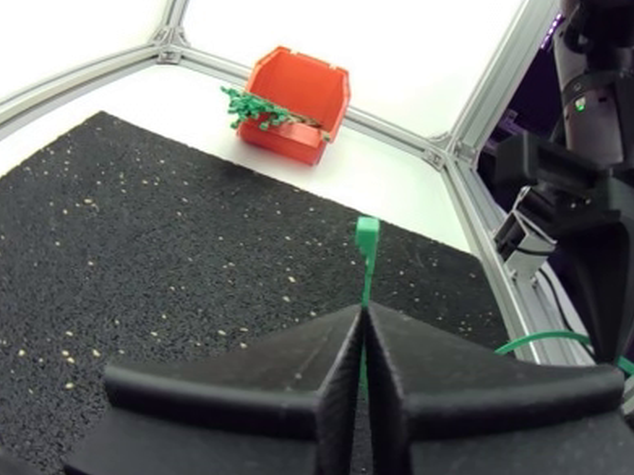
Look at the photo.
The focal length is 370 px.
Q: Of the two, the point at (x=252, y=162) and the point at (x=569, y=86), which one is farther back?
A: the point at (x=252, y=162)
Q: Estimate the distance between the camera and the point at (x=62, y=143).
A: 13.8 inches
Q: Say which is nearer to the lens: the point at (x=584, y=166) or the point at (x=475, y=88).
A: the point at (x=584, y=166)
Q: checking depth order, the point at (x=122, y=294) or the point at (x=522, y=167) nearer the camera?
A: the point at (x=522, y=167)
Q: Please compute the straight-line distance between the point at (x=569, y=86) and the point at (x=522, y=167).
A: 3.5 inches
